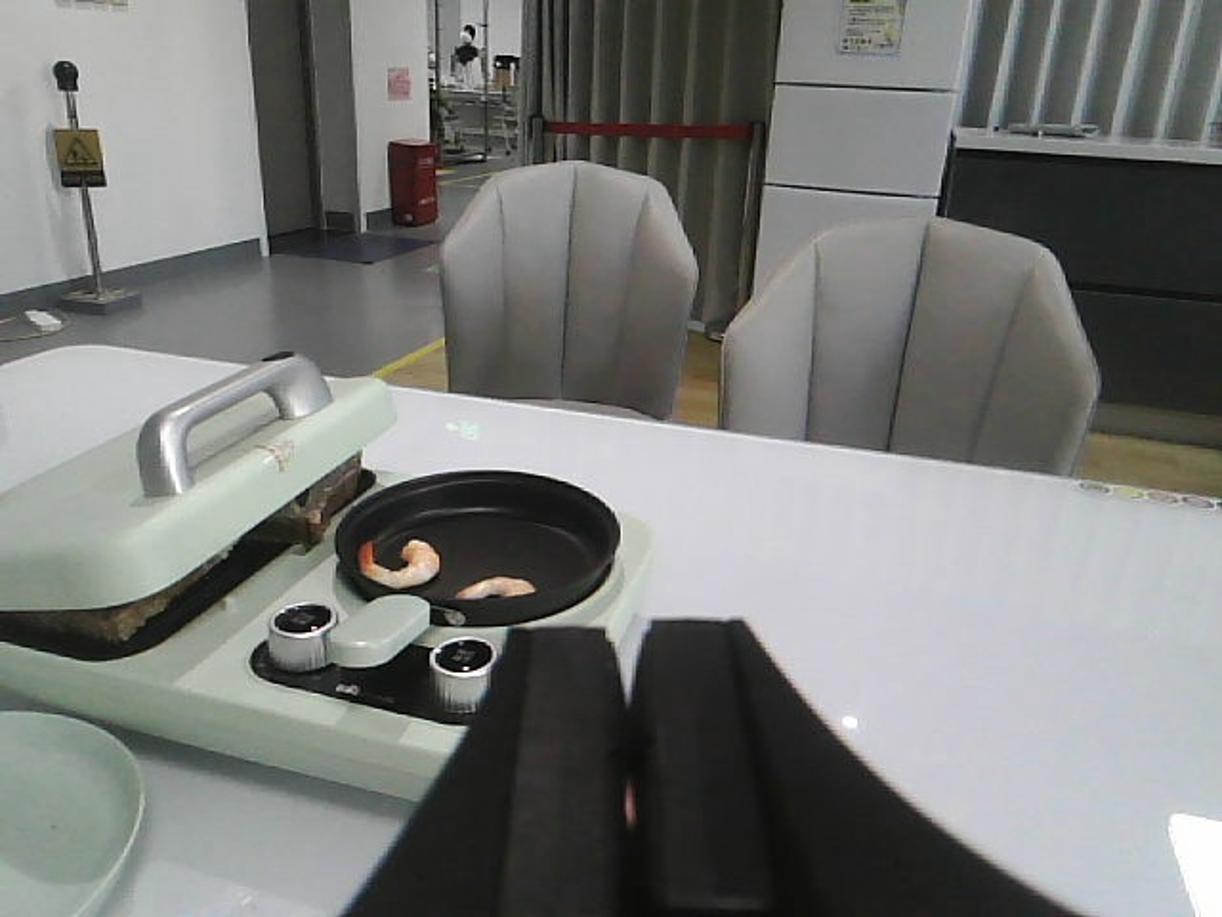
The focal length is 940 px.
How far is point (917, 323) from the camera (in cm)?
131.8
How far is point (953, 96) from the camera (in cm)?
292.2
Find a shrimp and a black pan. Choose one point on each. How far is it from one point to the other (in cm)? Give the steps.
Shrimp: at (422, 558), depth ≈ 54.3 cm
Black pan: at (493, 524), depth ≈ 60.6 cm
Gap across the image ≈ 3.6 cm
Depth gap = 60.6 - 54.3 = 6.3 cm
Total distance = √(gap across the image² + depth gap²) = √(3.6² + 6.3²) = 7.3 cm
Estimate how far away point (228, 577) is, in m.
0.525
